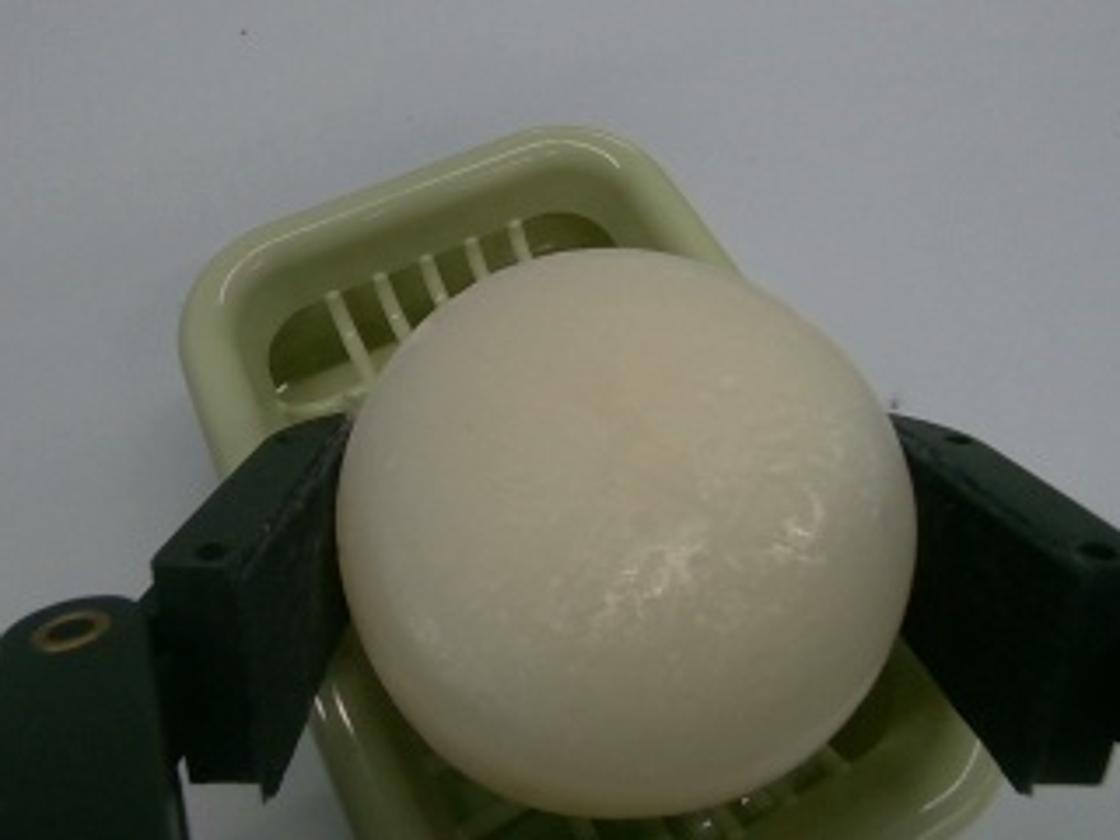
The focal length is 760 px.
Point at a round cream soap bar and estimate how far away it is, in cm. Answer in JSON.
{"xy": [628, 498], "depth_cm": 7.1}
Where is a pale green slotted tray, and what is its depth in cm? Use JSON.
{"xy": [316, 288], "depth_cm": 12.7}
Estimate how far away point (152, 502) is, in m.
0.136
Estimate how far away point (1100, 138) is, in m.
0.179
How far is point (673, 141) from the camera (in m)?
0.174
